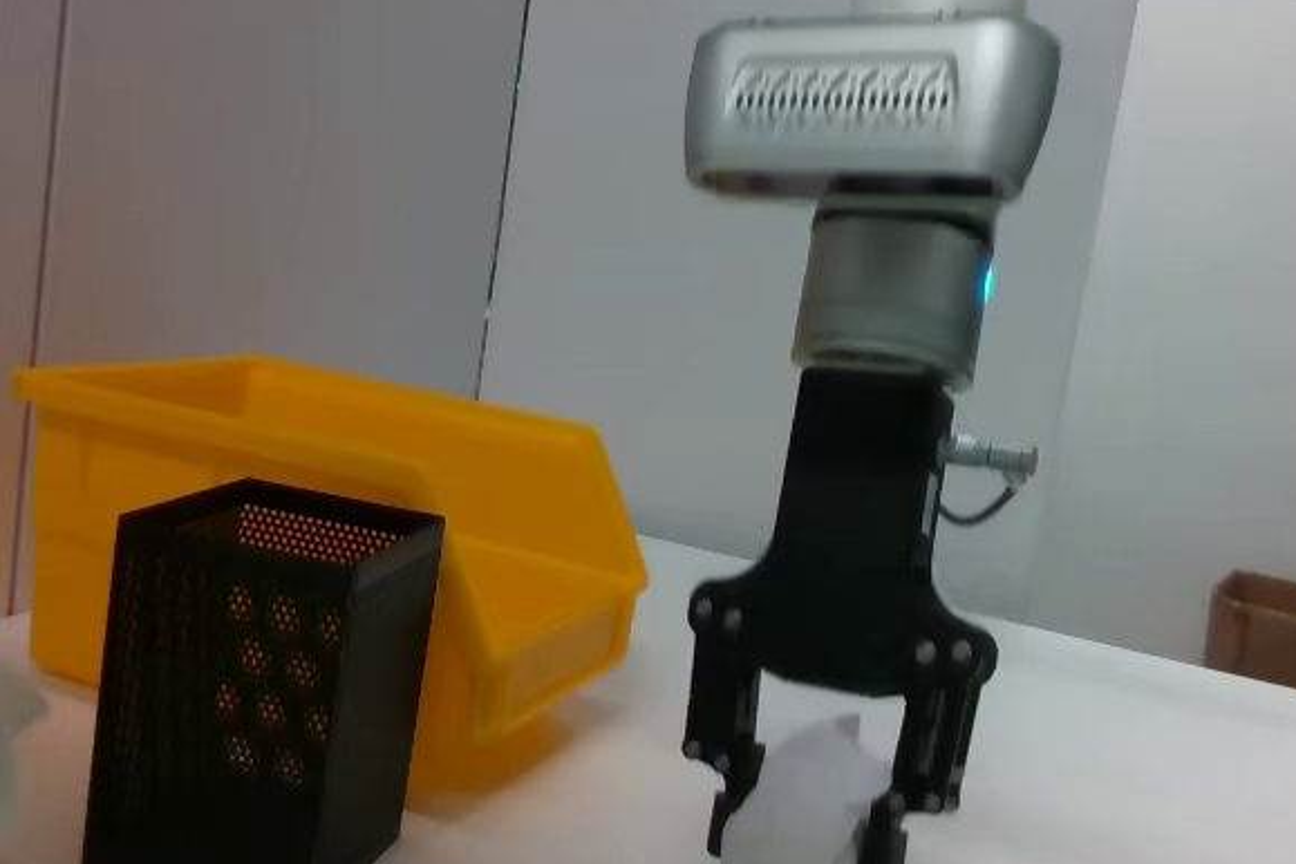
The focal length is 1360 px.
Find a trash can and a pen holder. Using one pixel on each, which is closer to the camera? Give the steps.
Trash can: at (383, 495), depth ≈ 47.3 cm
Pen holder: at (249, 697), depth ≈ 38.9 cm
Depths: 38.9 < 47.3
Answer: pen holder
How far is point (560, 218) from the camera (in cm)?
95.9
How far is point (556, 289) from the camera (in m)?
0.965
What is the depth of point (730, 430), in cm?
94.0
